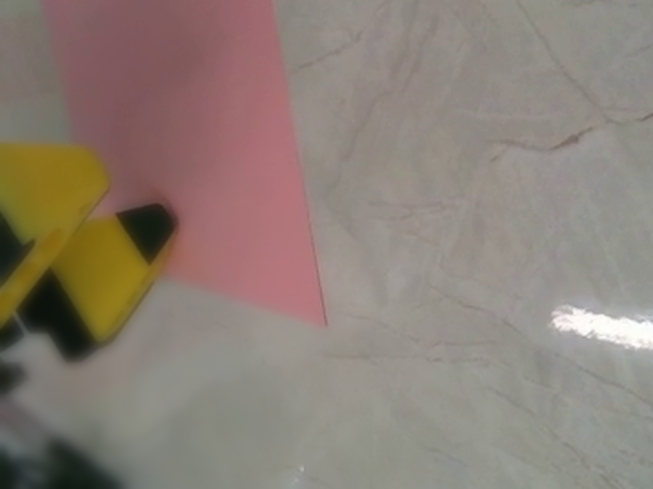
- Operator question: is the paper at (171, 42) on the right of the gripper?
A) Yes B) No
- B) No
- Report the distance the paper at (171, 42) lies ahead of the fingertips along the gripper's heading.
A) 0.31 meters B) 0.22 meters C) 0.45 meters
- B) 0.22 meters
